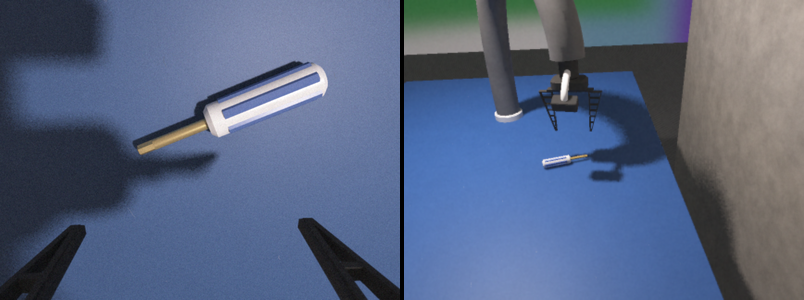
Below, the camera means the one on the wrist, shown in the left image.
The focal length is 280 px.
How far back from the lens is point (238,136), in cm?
I'd estimate 17.7cm.
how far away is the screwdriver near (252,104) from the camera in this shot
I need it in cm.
It's 14.8cm away.
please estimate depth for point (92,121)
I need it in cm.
It's 16.8cm away.
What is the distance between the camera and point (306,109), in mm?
173mm.
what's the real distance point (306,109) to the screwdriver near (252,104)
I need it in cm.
That's roughly 4.6cm.
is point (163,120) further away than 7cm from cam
yes
